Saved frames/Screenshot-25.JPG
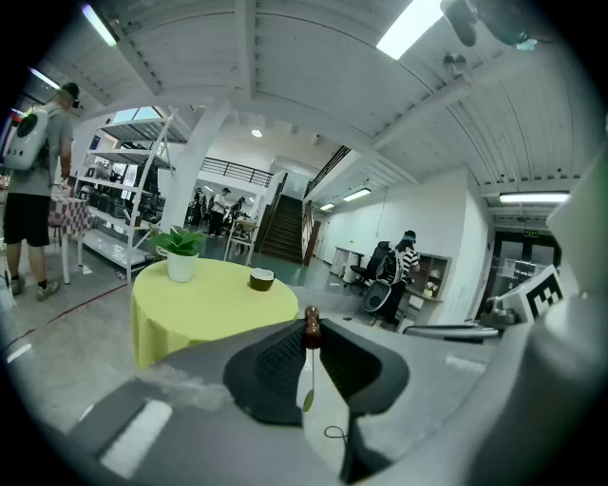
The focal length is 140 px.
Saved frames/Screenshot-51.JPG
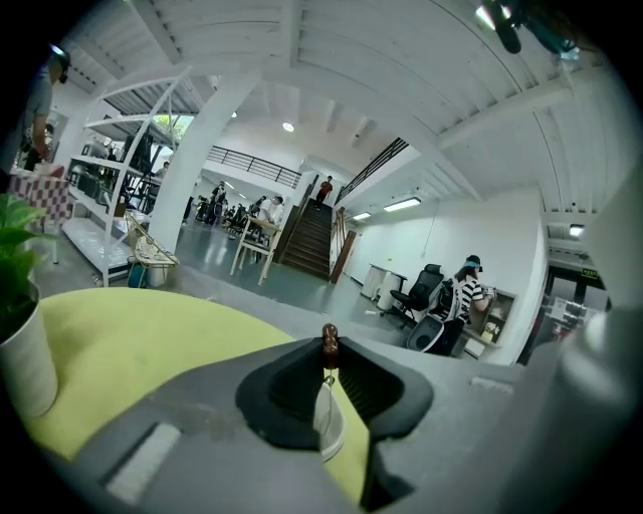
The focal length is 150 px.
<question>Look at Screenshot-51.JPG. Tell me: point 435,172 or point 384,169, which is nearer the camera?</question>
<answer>It looks like point 435,172 is nearer.</answer>
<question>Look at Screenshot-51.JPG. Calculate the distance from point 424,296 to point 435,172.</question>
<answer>Approximately 1.99 metres.</answer>
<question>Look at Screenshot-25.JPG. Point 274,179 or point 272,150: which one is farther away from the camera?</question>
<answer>It's point 272,150.</answer>
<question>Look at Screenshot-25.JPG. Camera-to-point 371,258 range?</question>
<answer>Somewhere near 2.78 metres.</answer>
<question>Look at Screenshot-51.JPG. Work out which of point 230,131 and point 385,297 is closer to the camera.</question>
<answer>Point 385,297, it seems.</answer>
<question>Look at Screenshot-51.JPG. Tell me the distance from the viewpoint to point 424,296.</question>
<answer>Roughly 1.99 metres from the viewpoint.</answer>
